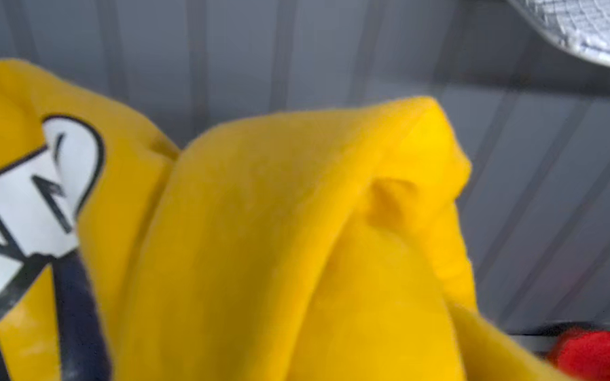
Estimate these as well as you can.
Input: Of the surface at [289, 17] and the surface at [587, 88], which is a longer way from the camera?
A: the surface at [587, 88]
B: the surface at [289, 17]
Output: A
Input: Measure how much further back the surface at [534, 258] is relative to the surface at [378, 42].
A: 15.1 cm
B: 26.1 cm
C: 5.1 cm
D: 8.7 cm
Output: A
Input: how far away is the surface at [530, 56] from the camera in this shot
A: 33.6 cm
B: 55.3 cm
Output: A
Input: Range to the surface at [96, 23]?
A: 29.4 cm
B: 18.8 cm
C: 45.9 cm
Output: A
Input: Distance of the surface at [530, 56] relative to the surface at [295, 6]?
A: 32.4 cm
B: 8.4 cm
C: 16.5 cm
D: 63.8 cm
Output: C
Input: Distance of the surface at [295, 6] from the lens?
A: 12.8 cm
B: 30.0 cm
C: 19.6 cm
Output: B
